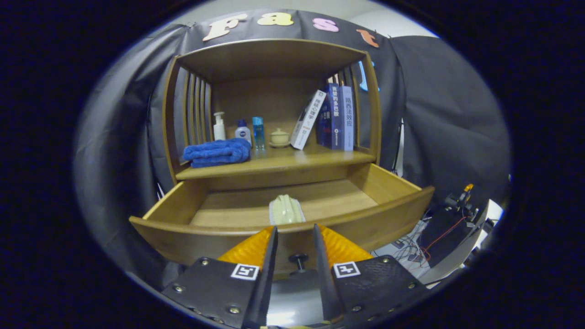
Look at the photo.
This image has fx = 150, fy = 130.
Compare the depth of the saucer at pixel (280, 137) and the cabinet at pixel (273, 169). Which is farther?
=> the saucer
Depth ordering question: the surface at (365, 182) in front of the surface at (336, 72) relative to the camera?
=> yes
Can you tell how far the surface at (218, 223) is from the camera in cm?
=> around 29.3 centimetres
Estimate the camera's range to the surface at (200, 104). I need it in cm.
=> around 41.9 centimetres
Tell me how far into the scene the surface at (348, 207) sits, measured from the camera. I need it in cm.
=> around 34.5 centimetres
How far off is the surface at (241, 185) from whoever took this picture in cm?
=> around 45.2 centimetres
